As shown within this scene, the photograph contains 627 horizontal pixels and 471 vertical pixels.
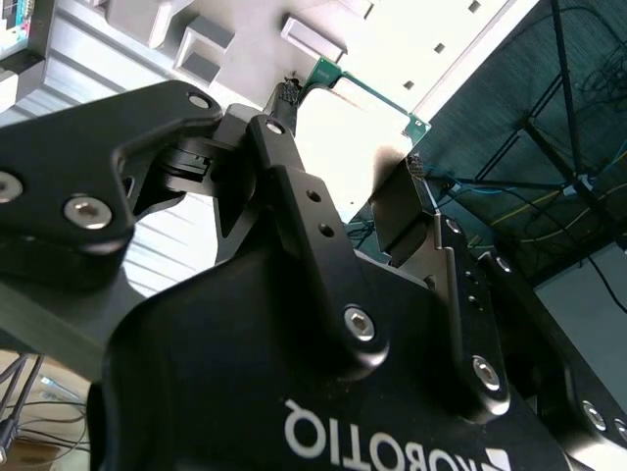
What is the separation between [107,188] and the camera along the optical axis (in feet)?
0.228

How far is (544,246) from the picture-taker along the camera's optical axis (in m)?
1.575

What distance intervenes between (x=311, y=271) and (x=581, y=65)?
1.384 metres

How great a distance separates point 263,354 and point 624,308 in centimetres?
133.1

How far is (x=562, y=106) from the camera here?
3.839 feet

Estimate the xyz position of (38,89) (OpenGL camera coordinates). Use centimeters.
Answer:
(-26.7, 14.2, -37.6)

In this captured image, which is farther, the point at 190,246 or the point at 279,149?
the point at 190,246

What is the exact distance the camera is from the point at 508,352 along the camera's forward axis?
4.33 inches

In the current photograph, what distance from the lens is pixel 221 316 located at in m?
0.067

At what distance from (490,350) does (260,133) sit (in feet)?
0.261

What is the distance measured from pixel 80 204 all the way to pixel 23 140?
0.70 inches

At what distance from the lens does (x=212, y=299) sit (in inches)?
2.70

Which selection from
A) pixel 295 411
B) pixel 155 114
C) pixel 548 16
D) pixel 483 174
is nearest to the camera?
pixel 295 411

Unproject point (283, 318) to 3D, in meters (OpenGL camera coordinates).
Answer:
(-0.005, -0.016, -0.073)

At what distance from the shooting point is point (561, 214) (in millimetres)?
1459

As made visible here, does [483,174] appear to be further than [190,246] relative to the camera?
Yes

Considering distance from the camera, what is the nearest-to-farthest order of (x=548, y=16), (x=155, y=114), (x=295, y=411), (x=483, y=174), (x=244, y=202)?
(x=295, y=411) → (x=155, y=114) → (x=244, y=202) → (x=548, y=16) → (x=483, y=174)

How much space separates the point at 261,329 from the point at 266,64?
33.5 centimetres

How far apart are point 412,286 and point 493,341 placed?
0.074ft

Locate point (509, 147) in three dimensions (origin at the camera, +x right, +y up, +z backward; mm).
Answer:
(656, 286, -1274)

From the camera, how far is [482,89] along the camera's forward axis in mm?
1146

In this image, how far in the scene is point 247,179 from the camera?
0.366 ft

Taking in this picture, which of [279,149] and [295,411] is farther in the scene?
[279,149]
